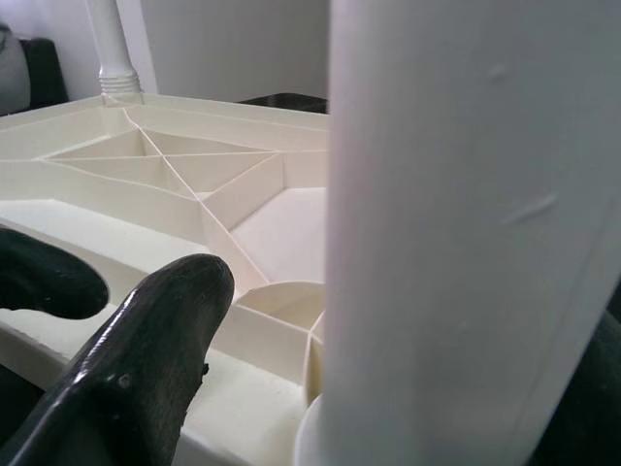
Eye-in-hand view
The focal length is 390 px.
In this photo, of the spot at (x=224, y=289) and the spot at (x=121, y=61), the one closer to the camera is the spot at (x=224, y=289).
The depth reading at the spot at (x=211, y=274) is 8.7 cm.
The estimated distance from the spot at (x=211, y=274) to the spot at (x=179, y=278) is 1.0 cm.
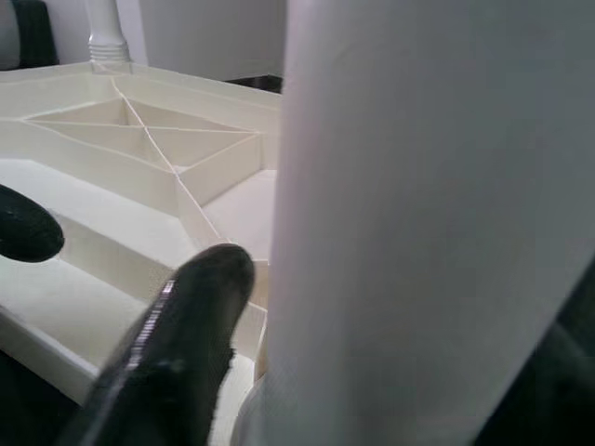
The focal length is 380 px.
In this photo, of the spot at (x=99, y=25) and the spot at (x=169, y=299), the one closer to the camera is the spot at (x=169, y=299).
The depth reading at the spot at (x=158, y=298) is 7.1 cm.
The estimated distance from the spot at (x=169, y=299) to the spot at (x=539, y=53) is 6.4 cm.
